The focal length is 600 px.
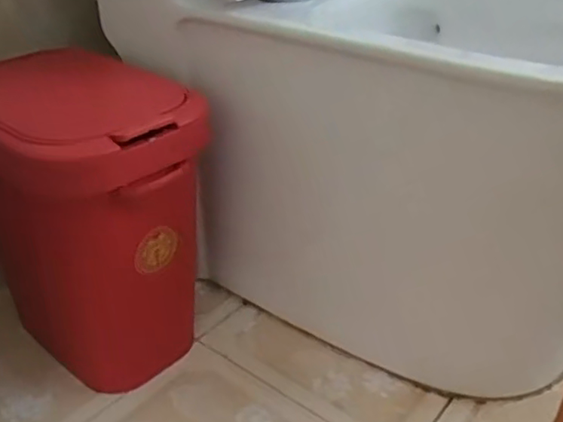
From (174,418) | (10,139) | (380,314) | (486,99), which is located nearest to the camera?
(10,139)

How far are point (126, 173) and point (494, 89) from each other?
14.00 inches

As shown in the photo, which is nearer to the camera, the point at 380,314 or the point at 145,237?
the point at 145,237

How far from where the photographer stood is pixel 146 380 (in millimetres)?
730

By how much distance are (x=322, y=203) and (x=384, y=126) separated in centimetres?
12.2

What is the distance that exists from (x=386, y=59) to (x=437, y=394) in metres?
0.400

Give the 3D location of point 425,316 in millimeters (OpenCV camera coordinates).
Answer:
(183, 135, 771)

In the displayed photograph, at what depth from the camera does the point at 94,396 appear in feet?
2.285

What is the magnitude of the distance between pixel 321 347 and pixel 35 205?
0.400 meters

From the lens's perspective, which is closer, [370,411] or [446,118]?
[446,118]

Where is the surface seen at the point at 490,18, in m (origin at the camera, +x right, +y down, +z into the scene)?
(0.283, -0.261, 0.823)

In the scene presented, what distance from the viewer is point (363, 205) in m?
0.687

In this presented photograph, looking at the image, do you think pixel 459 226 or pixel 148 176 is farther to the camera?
pixel 459 226

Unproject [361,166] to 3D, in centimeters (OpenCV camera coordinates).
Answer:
(8.6, -4.8, 64.6)

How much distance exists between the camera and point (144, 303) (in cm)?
67.3

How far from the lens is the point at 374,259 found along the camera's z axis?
736 millimetres

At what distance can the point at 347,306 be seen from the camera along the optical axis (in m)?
0.768

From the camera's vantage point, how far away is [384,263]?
0.738 m

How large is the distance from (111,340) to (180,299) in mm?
91

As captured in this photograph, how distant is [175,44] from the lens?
71.3cm

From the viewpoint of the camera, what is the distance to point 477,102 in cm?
59.0

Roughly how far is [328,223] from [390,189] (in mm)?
82

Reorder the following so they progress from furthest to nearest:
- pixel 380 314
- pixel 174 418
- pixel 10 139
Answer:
pixel 380 314 > pixel 174 418 > pixel 10 139
